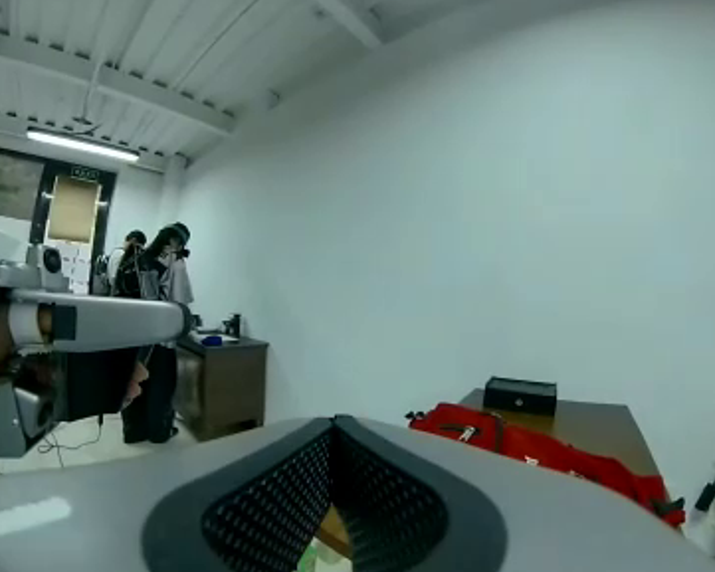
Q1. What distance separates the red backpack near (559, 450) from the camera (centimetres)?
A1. 45.3

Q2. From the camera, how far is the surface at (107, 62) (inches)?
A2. 65.2

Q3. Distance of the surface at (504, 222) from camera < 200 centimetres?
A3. Yep.

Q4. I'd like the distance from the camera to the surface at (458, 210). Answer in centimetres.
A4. 126.4

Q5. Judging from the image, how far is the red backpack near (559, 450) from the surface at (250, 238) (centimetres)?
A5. 229.0

